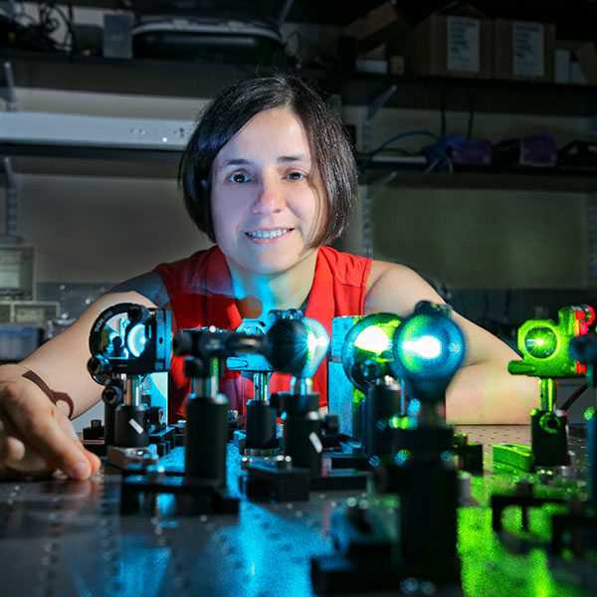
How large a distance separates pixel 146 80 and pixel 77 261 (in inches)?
31.4

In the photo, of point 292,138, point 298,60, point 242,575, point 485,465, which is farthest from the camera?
point 298,60

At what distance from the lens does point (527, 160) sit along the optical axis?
2850 mm

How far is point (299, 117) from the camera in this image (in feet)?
5.04

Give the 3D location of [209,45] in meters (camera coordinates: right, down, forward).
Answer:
(-0.33, -0.93, 2.59)

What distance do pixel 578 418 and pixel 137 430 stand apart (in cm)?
190

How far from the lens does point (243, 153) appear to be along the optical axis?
1.47m

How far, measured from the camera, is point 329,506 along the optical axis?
0.68 metres

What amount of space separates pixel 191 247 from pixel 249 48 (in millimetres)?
865

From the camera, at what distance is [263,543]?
0.57 metres

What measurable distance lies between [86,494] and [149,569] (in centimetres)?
26

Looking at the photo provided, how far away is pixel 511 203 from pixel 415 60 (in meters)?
0.86

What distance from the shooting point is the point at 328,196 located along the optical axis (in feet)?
5.11

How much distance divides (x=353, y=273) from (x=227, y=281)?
31 cm

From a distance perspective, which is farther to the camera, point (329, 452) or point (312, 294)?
point (312, 294)

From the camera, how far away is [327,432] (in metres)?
0.86

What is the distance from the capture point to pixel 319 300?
1.59 meters

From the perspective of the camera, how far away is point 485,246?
328 cm

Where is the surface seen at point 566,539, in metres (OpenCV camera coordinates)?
(0.19, 0.17, 0.50)

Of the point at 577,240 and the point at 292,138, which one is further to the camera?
the point at 577,240

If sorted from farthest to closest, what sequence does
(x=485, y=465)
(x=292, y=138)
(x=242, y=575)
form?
(x=292, y=138)
(x=485, y=465)
(x=242, y=575)

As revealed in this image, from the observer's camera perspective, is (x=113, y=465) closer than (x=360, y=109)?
Yes

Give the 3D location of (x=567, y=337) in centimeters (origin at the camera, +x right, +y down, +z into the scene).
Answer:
(33, 5, 86)
